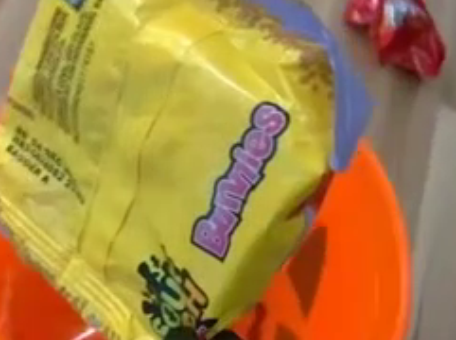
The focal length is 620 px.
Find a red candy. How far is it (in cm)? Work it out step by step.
Position in the image: (392, 14)
Edge pixels: (347, 11), (443, 44)
Apparent span = √((443 − 347)² + (44 − 11)²) = 102 px
Physical span ≈ 6.4 cm
Distance from the camera = focal length × physical span / apparent span = 620 × 6.4 / 102 = 38.9 cm
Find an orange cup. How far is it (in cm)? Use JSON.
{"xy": [324, 325], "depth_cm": 21.6}
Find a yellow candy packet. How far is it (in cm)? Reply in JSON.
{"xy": [186, 114], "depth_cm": 10.2}
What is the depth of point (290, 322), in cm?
23.4
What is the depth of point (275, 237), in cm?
10.0
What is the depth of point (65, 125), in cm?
11.8
